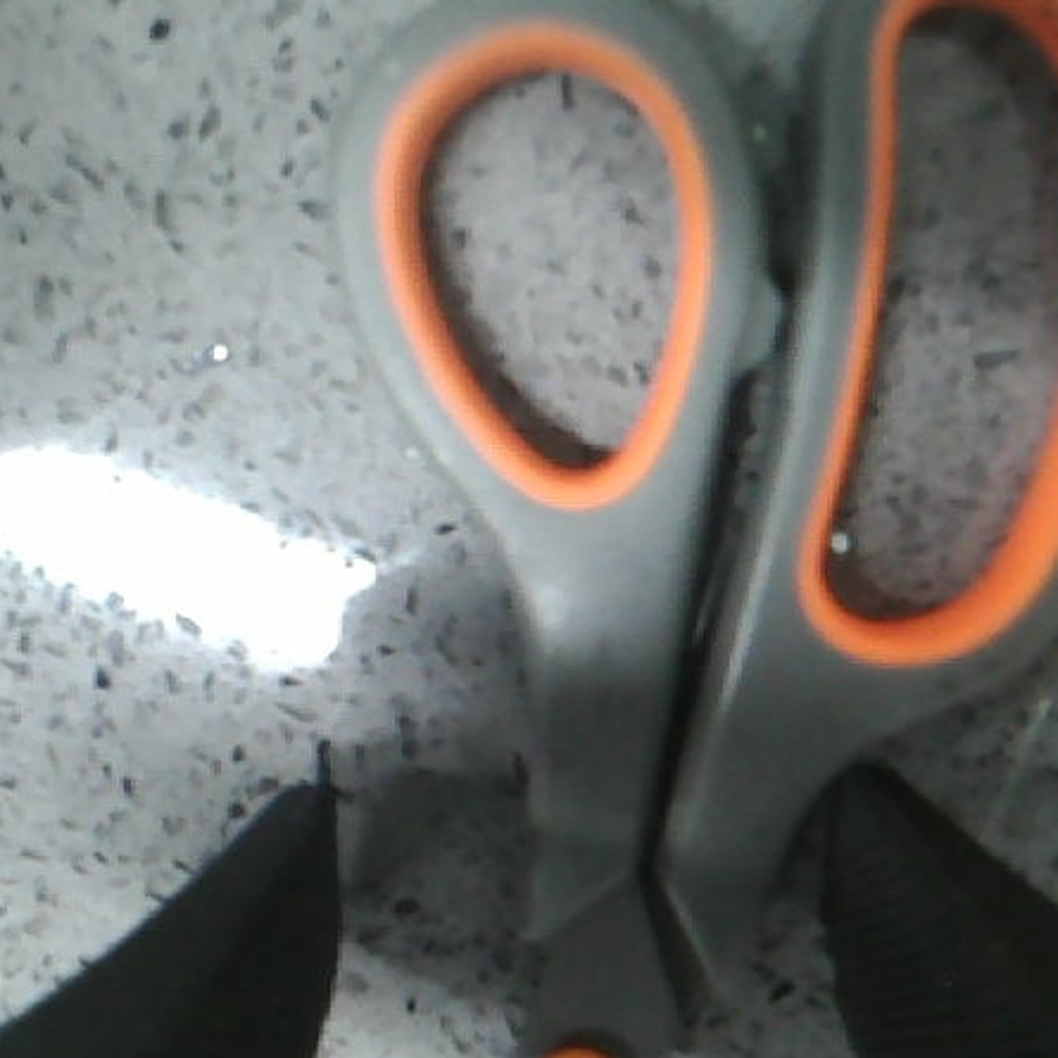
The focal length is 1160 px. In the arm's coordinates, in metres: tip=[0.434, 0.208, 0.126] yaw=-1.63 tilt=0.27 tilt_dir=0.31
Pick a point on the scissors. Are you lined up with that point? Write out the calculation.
Scissors: at (707, 702)
Spot straight below the gripper: (598, 860)
Error right in the picture ≈ 0.011 m
Error up in the picture ≈ 0.016 m
Picture right, in the arm's axes = (cos(yaw), sin(yaw)) = (cos(-1.63), sin(-1.63)) = (-0.059, -0.998)
Picture up, in the arm's axes = (-sin(yaw), cos(yaw)) = (0.998, -0.059)
Move = error right × picture right + error up × picture up = 0.011 × (-0.059, -0.998) + 0.016 × (0.998, -0.059) = (0.015, -0.012) m
Goal = tip + move = (0.434, 0.208) + (0.015, -0.012) = (0.449, 0.196) m
Distance to move = √(0.015² + (-0.012)²) = 0.019 m
Lined up (within 0.02 m)? 0.019 < 0.02, so yes
